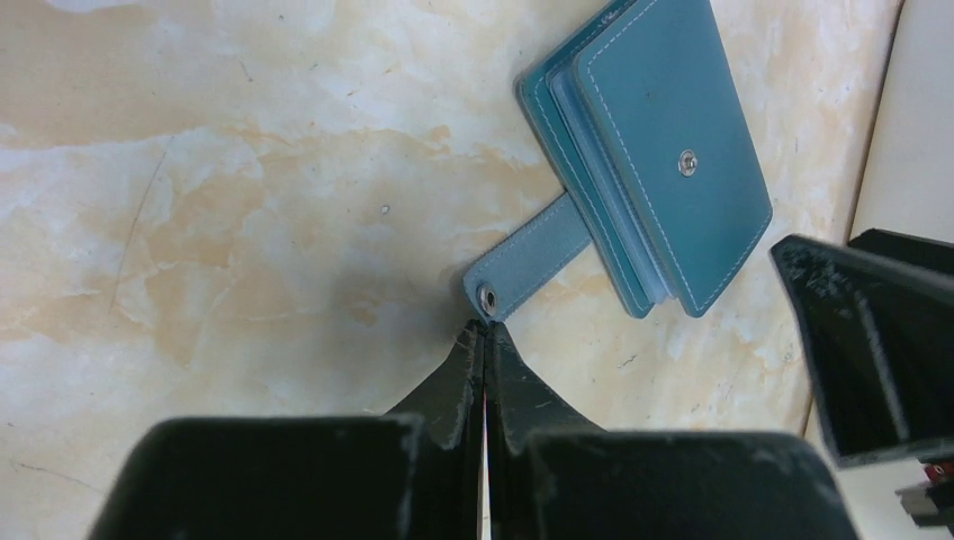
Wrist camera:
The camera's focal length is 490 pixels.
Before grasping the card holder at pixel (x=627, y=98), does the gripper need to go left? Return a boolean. false
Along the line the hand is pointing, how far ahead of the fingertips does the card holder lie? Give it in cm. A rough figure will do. roughly 5 centimetres
